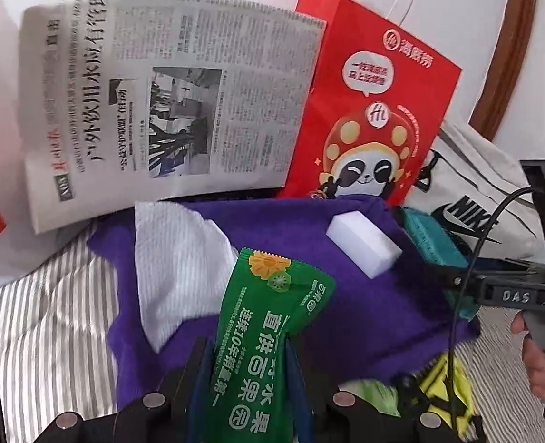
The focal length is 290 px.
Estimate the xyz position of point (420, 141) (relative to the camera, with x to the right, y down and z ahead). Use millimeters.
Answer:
(212, -121, 373)

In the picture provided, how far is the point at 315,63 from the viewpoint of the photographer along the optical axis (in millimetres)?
264

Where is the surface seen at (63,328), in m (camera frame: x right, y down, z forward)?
(-0.169, 0.080, 0.180)

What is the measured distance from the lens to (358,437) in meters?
0.055

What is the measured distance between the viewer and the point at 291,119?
291 mm

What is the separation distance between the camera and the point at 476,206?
1.271ft

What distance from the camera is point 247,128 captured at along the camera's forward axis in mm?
277

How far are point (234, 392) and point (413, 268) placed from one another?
0.297 metres

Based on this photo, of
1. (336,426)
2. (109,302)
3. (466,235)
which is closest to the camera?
(336,426)

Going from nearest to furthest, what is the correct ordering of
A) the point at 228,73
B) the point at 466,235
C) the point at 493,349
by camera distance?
the point at 228,73
the point at 493,349
the point at 466,235

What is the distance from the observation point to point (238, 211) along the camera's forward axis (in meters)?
0.304

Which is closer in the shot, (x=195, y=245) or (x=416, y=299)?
(x=195, y=245)

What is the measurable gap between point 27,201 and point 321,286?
0.712 feet

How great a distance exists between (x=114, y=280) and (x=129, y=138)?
0.128m

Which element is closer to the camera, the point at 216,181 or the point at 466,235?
the point at 216,181

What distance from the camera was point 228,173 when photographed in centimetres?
29.2

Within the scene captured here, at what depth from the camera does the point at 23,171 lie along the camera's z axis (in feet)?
0.483

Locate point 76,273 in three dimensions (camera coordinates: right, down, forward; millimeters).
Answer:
(-183, 43, 225)

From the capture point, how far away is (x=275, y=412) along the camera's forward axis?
0.095 m

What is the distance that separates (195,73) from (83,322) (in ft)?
0.754

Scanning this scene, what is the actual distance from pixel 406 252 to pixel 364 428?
0.317 metres

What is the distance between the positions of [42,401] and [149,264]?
0.135 m

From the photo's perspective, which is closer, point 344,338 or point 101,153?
point 101,153
